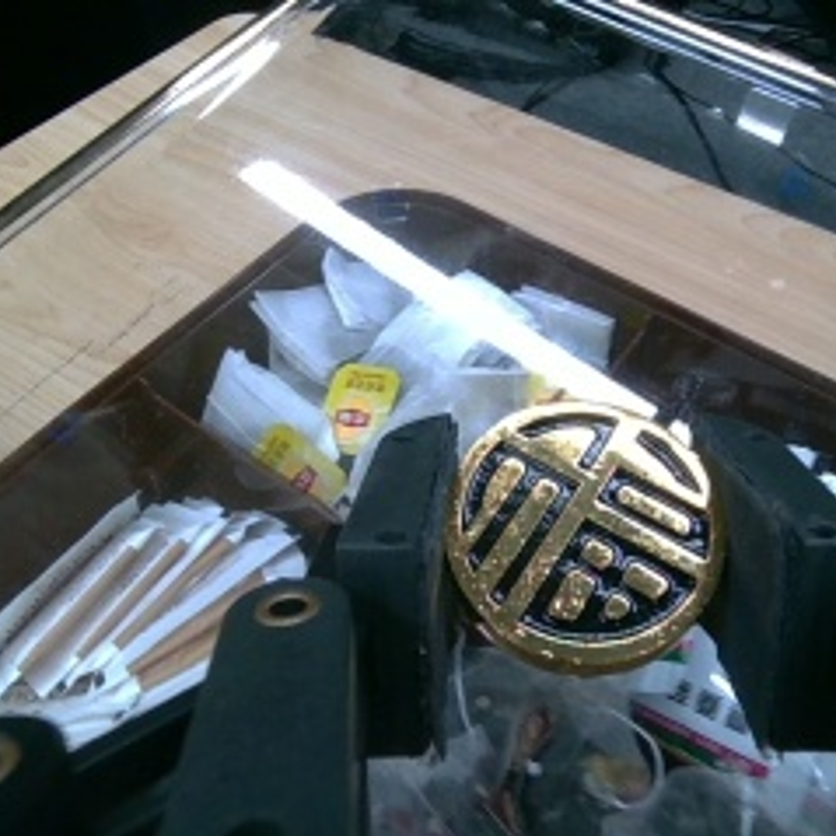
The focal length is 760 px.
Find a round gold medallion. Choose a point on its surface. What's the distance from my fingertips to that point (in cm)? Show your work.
Where the fingertips would meet: at (569, 463), depth ≈ 11.2 cm
Round gold medallion: at (585, 533), depth ≈ 8.8 cm
Ahead = object depth − fingertip depth = 8.8 − 11.2 = -2.4 cm
Right of the fingertips ≈ 0.0 cm
Down from the fingertips ≈ 0.7 cm
Total distance = √(ahead² + right² + down²) = √((-2.4)² + 0.0² + 0.7²) = 2.5 cm
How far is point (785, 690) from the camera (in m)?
0.075
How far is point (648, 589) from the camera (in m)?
0.085
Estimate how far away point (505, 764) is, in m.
0.186
